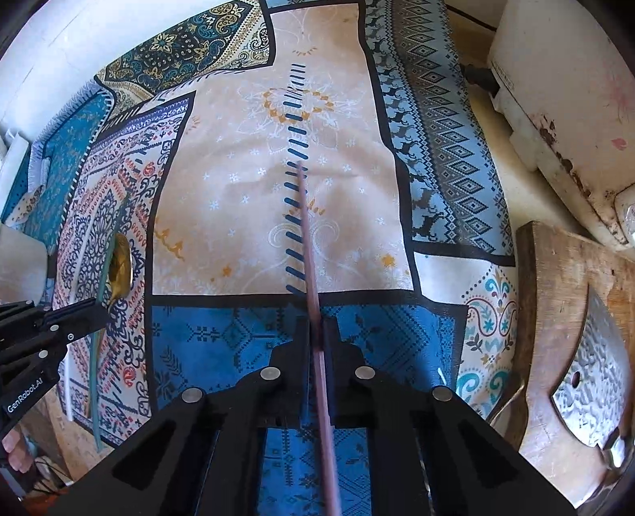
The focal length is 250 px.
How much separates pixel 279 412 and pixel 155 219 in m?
0.151

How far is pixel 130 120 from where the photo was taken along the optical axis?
0.624 feet

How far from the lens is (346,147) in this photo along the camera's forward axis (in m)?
0.146

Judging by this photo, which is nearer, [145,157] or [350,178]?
[350,178]

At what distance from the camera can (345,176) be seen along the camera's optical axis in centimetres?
14.1

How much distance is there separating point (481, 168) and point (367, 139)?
3.37 inches

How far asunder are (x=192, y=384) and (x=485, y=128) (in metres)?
0.281

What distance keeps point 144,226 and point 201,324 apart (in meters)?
0.085

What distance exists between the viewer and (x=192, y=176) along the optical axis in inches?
6.07

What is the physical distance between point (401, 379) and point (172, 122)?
0.264 m

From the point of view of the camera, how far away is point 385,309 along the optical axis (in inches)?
4.55

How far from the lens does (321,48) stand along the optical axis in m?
0.180

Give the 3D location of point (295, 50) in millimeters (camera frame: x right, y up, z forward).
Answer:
(-20, 209, 185)

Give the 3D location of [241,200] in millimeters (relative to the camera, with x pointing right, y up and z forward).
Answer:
(-47, 36, 146)

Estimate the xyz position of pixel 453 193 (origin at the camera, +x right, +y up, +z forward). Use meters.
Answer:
(0.086, 0.042, 0.138)

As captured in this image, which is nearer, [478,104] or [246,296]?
[246,296]

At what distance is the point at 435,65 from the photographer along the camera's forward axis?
143 millimetres

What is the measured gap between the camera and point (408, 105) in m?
0.159

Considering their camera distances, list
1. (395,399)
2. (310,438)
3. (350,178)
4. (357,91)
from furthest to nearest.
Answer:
(357,91), (350,178), (310,438), (395,399)

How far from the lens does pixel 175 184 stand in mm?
154

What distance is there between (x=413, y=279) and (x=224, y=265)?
4.08 inches

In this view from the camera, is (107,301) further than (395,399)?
Yes

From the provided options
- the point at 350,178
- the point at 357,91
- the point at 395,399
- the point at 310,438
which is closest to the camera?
the point at 395,399
